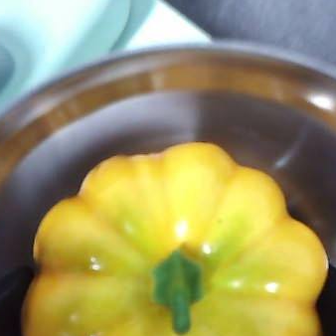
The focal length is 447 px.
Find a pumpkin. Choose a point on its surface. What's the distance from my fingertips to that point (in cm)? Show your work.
Where the fingertips would meet: pixel (175, 278), depth ≈ 12.3 cm
Pumpkin: pixel (179, 277), depth ≈ 8.7 cm
Forward = object depth − fingertip depth = 8.7 − 12.3 = -3.6 cm
Right of the fingertips ≈ 0.0 cm
Down from the fingertips ≈ -0.9 cm
Straight-line distance = √(forward² + right² + down²) = √((-3.6)² + 0.0² + (-0.9)²) = 3.7 cm
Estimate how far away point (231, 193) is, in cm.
10.1
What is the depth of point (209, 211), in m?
0.098
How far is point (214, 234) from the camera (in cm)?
9.7
